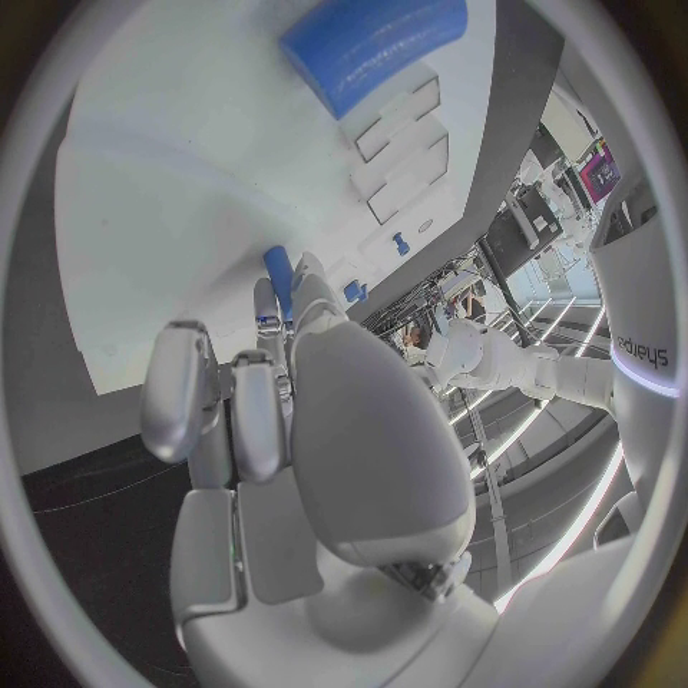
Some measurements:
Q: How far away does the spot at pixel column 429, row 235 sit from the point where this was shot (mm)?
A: It's 261 mm away.
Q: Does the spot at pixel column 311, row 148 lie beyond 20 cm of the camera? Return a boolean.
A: False
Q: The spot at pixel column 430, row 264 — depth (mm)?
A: Somewhere near 446 mm.
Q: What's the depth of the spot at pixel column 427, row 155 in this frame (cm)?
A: That's 10.7 cm.
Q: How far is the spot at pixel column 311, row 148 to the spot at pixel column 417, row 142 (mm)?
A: ~75 mm
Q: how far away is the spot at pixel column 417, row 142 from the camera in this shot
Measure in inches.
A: It's roughly 3.8 in from the lens.
